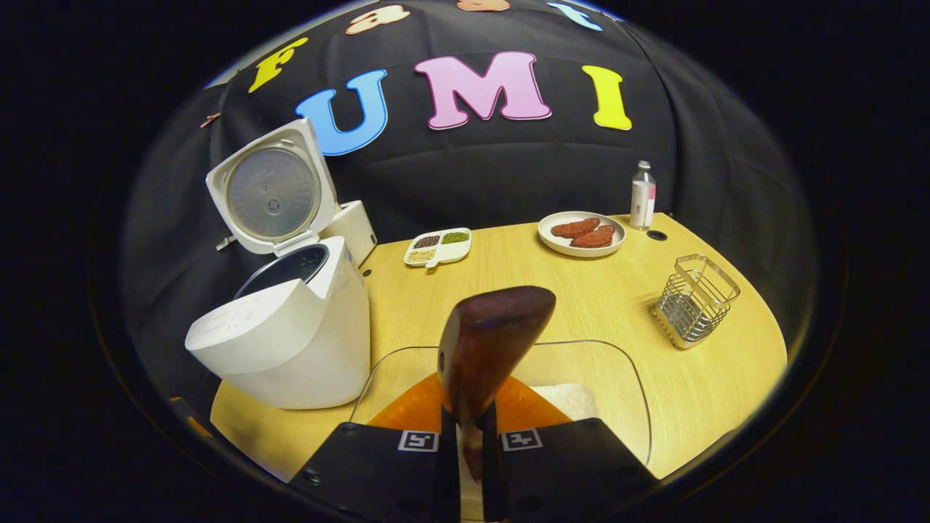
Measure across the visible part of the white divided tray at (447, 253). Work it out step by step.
Physical size ~ 16.4 cm
Opposite edges: (404, 255), (471, 241)
Apparent size = sqrt((471 - 404)**2 + (255 - 241)**2) = 68 px
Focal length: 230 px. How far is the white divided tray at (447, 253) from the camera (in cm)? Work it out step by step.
Distance = focal length * physical size / apparent size = 230 * 16.4 / 68 = 55.5 cm
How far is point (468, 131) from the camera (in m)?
0.55
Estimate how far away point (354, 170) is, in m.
0.60
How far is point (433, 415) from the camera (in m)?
0.08
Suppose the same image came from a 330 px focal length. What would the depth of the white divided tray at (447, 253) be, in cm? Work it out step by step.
Distance = focal length * physical size / apparent size = 330 * 16.4 / 68 = 79.6 cm
